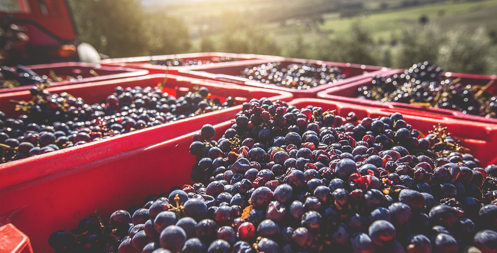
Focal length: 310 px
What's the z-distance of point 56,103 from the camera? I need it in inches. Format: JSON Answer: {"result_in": 20}
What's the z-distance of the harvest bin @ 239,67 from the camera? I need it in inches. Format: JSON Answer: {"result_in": 34}
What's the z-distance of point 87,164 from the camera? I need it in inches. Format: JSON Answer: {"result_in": 14}
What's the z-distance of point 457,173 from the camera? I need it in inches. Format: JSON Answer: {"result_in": 13}
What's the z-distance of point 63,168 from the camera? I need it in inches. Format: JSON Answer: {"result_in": 14}
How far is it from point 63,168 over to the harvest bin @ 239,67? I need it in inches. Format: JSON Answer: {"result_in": 23}
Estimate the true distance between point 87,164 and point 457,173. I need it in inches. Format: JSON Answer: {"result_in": 16}
